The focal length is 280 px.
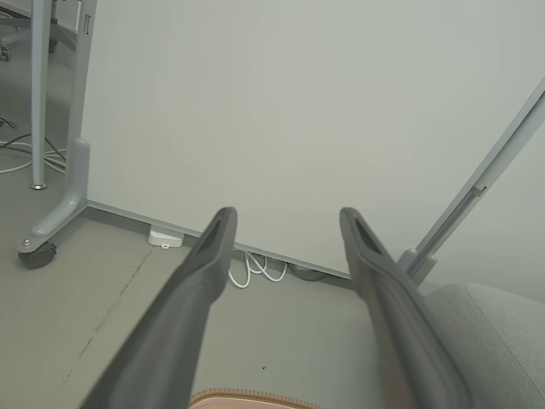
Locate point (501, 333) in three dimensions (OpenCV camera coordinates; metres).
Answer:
(0.410, 0.233, 0.456)

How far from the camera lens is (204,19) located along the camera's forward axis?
55.2 centimetres

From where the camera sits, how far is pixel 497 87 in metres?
0.588

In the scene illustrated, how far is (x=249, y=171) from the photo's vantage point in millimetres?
717

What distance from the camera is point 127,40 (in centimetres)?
57.7

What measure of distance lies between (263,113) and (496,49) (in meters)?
0.543

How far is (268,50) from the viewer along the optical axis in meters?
0.575

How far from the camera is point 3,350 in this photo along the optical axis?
0.500 metres

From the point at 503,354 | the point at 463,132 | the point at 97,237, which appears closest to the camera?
the point at 503,354

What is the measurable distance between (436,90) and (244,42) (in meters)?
0.444

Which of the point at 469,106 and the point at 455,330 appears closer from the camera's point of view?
the point at 455,330

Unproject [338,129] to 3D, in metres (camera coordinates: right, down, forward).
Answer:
(0.159, -0.181, 0.654)

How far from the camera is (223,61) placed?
1.937ft

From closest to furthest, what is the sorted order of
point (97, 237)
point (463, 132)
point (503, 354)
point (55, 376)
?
point (503, 354) → point (55, 376) → point (463, 132) → point (97, 237)

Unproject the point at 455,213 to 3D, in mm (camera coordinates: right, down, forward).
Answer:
(540, 28, 771)

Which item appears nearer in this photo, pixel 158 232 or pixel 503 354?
pixel 503 354

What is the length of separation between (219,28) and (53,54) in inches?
78.82

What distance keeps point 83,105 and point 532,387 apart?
3.269 ft

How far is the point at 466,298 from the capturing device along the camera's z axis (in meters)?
0.544

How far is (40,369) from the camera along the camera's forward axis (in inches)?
19.57

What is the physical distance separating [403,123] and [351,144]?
13.5 cm

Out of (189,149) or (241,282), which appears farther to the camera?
(241,282)

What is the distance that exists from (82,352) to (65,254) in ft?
0.868
